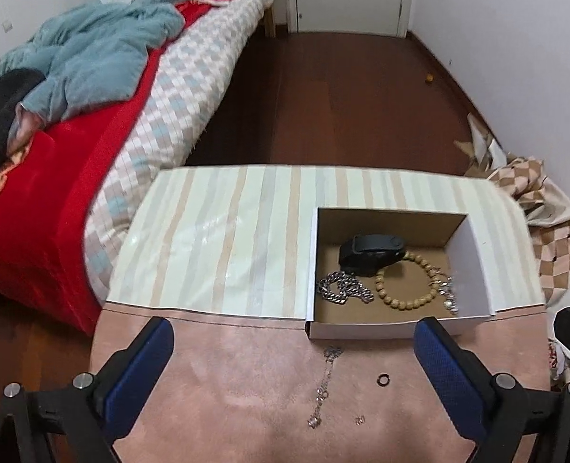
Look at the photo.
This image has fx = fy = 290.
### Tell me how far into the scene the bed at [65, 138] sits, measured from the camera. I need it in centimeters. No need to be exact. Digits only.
44

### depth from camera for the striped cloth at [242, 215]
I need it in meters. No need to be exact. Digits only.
0.37

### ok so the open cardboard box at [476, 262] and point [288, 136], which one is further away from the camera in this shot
point [288, 136]

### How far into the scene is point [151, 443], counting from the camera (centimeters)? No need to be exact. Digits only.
22

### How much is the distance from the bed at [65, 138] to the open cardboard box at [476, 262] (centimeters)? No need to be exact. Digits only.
70

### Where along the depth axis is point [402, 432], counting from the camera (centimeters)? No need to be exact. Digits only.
22

